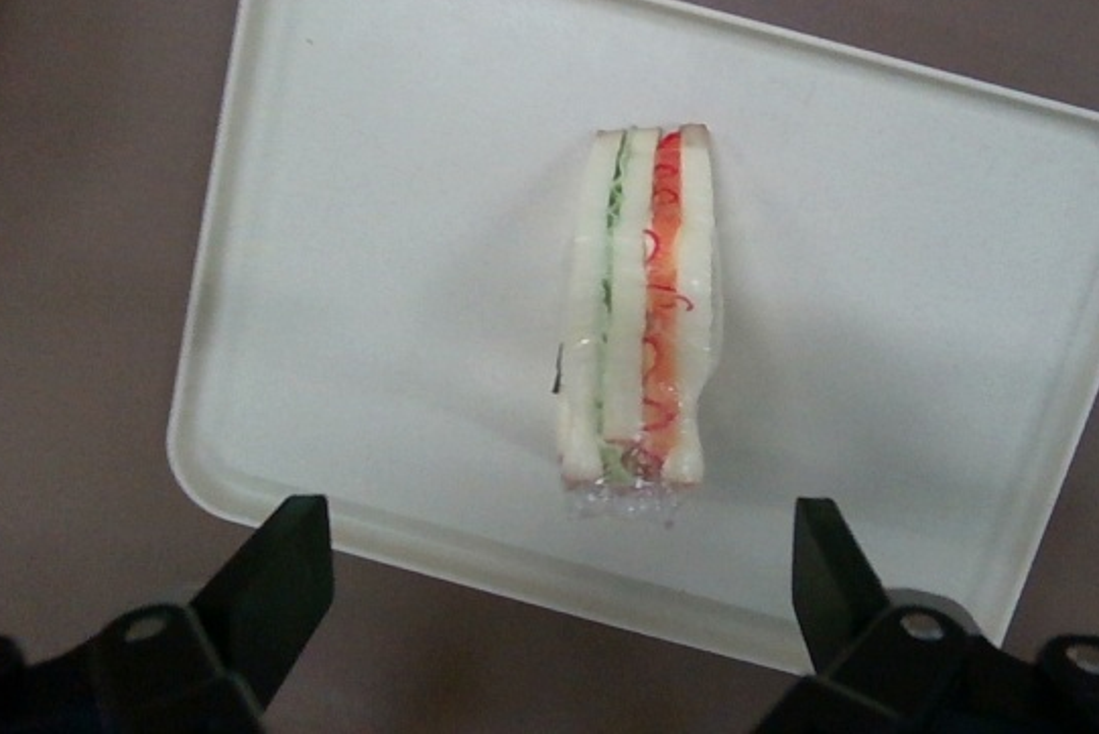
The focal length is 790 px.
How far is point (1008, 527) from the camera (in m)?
0.337
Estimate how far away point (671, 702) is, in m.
0.362
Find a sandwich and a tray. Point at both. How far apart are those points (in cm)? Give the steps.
Sandwich: pixel (636, 336), depth ≈ 26.5 cm
Tray: pixel (378, 186), depth ≈ 33.0 cm
Gap in the image plane ≈ 12.1 cm
Depth gap = 33.0 − 26.5 = 6.5 cm
Total distance = √(gap in the image plane² + depth gap²) = √(12.1² + 6.5²) = 13.7 cm
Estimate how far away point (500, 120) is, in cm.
32.3
